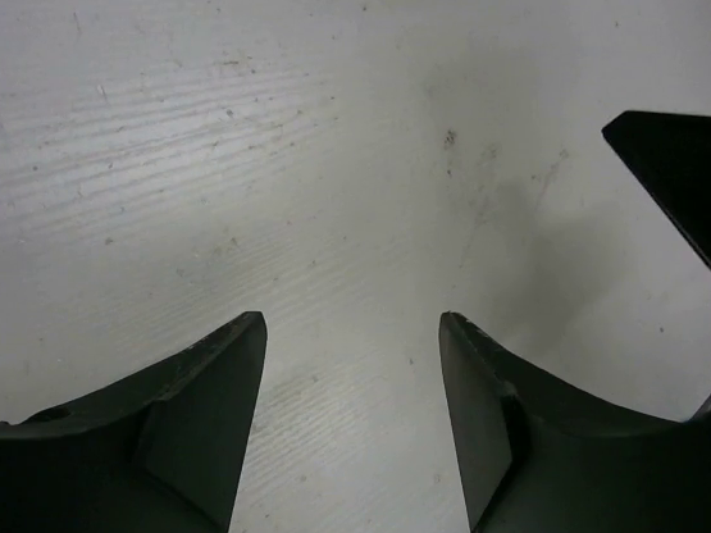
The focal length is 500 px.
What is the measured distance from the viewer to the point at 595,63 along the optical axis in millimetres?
341

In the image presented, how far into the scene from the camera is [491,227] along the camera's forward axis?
0.276 metres

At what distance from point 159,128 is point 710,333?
0.458 meters

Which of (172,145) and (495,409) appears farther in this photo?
(172,145)

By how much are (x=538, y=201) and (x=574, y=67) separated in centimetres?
10.4

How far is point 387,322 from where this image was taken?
235mm

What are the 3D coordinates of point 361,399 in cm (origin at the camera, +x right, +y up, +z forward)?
(0.3, -6.0, 22.5)

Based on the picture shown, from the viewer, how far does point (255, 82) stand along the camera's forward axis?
20.5 centimetres

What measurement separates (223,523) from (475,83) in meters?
0.248

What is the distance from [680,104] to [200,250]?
419mm

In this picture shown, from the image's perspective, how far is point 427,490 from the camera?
9.57 inches

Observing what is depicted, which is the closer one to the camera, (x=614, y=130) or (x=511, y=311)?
(x=614, y=130)

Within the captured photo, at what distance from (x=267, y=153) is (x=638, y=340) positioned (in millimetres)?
301

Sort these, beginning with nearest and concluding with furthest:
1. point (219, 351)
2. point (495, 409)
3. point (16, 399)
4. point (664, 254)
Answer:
point (495, 409) → point (219, 351) → point (16, 399) → point (664, 254)

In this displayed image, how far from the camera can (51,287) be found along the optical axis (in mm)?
163

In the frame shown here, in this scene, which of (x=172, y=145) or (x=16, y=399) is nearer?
(x=16, y=399)

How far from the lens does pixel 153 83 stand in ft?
0.601

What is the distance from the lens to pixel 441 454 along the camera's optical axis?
249mm

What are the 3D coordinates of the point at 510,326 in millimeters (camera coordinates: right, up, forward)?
(88, -34, 281)

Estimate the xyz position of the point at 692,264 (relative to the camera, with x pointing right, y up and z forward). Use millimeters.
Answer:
(281, 2, 407)

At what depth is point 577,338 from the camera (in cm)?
31.5

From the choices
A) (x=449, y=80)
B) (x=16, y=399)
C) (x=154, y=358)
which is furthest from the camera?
(x=449, y=80)

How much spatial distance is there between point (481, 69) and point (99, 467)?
0.275 meters
